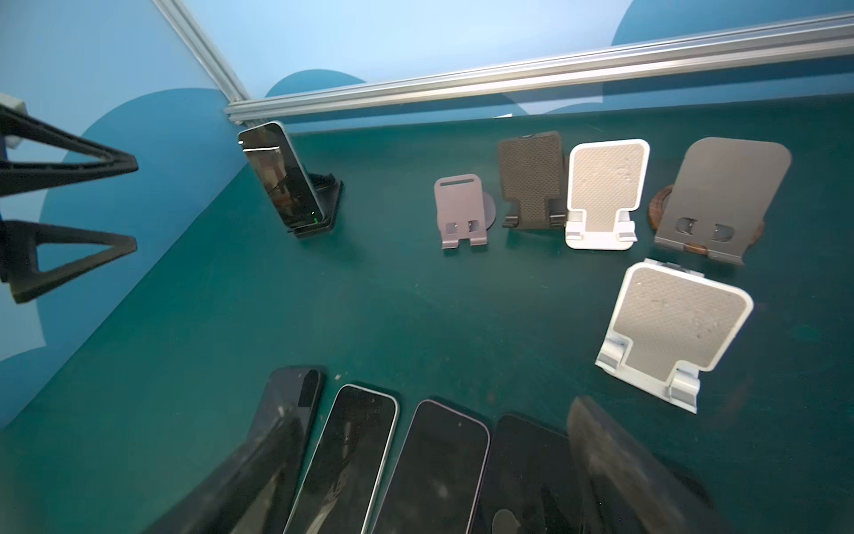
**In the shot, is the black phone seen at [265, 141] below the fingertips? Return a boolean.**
False.

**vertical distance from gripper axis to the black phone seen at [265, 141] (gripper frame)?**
Up 21 mm.

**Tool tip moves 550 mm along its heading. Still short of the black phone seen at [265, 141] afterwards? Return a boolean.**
False

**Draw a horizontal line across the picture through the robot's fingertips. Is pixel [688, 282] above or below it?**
Above.

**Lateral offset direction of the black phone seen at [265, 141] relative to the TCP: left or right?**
Left.

